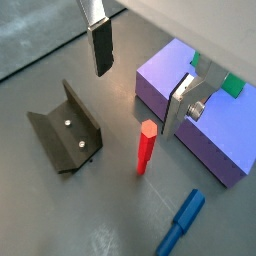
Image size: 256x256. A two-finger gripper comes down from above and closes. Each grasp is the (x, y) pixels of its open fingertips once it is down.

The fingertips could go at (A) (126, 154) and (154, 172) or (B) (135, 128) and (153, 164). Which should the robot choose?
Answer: B

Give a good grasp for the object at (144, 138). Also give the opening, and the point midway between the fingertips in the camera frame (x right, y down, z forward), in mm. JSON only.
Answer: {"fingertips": [[132, 139], [161, 149]], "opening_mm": 43, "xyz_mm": [31, 18, 226]}

